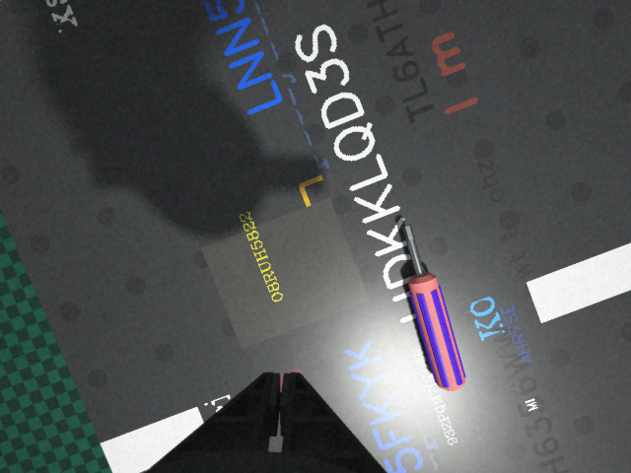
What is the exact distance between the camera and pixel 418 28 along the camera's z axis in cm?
22.4

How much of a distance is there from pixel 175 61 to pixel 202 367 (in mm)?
215

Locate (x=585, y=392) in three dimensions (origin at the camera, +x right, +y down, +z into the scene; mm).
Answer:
(191, 111, 233)

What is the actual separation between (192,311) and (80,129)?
0.150 meters

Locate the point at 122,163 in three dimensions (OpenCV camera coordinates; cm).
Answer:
(-13.5, -5.1, 23.0)

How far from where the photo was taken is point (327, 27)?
22.4cm

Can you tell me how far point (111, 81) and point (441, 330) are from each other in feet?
0.918

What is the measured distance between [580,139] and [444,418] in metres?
0.216

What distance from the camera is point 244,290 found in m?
0.233

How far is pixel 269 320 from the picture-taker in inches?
9.21

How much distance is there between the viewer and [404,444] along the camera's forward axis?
0.237 m

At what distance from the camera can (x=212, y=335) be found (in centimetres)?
23.5

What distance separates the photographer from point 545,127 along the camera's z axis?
0.740 ft

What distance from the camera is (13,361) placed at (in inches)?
42.54
